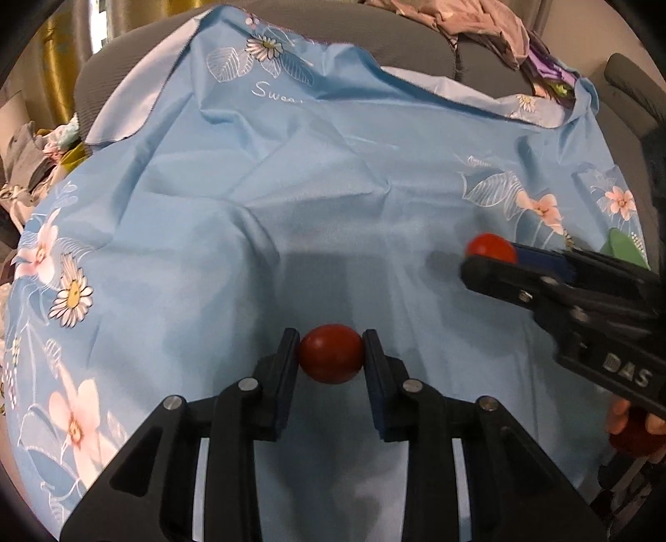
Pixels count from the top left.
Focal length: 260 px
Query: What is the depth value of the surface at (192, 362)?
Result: 0.122 m
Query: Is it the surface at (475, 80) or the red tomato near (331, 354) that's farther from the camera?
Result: The surface at (475, 80)
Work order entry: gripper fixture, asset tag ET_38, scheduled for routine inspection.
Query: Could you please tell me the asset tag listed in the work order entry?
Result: The asset tag listed is ET_38.
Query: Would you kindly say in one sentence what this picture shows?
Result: The picture shows two black grippers with small round red objects in front of a blue floral cloth.
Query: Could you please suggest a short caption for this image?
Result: Grippers with small red objects
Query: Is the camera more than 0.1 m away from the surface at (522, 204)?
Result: Yes
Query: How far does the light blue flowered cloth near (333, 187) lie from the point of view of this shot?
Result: 0.178 m
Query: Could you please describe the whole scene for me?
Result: A black gripper holds a small round red object, which looks like a cherry tomato, between its two fingertips. Another black gripper reaches in from the right with a similar red object near its tip. Behind them, a light blue cloth printed with flowers and leaves is draped over grey furniture, with clothes piled in the background.
